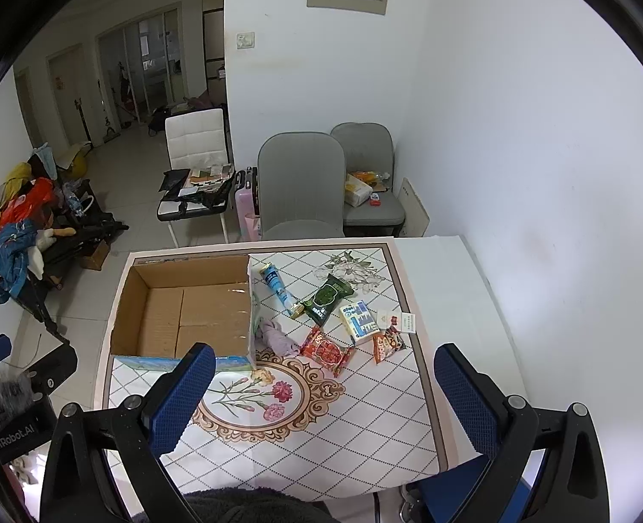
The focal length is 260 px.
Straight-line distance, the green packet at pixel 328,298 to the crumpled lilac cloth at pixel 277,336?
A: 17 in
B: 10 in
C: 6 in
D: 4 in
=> C
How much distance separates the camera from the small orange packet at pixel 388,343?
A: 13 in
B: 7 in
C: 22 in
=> C
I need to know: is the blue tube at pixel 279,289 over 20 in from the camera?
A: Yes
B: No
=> A
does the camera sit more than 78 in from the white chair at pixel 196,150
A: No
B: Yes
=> A
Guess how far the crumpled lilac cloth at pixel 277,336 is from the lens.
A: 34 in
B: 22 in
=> B
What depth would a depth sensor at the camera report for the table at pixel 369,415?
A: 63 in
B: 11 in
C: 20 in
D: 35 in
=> C
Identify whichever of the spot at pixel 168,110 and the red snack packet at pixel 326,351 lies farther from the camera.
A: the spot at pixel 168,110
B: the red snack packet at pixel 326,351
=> A
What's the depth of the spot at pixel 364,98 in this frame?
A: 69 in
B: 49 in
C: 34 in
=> B
